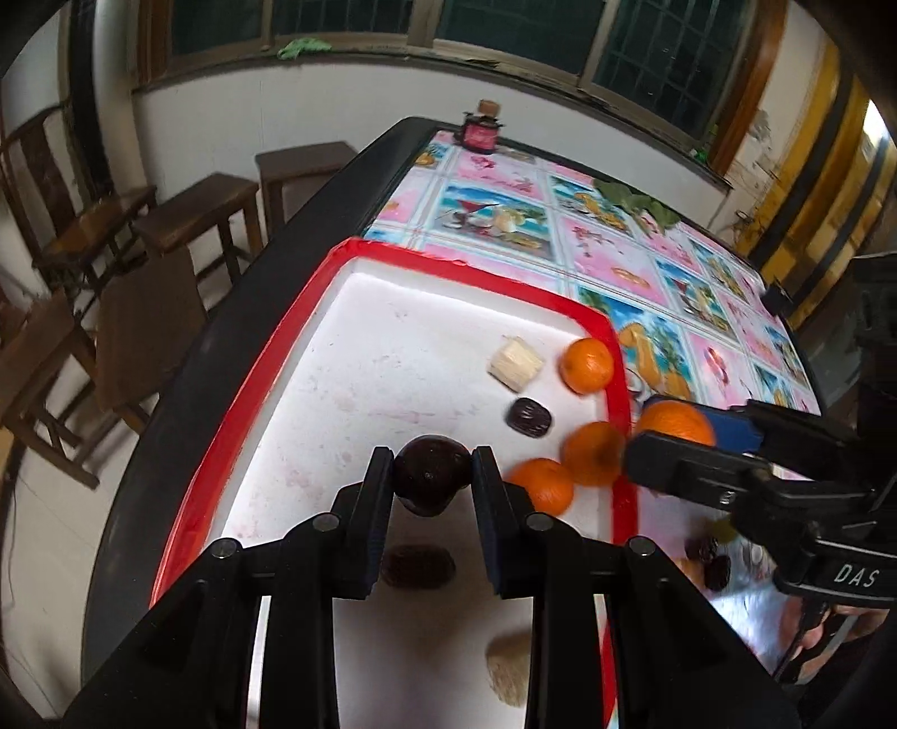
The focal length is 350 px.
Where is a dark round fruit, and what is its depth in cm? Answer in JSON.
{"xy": [431, 471], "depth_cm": 11.1}
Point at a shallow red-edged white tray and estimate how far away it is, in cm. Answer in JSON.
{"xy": [381, 353], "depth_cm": 20.8}
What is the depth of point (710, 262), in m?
0.449
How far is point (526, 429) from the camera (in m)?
0.182
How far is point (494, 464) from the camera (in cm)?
10.8
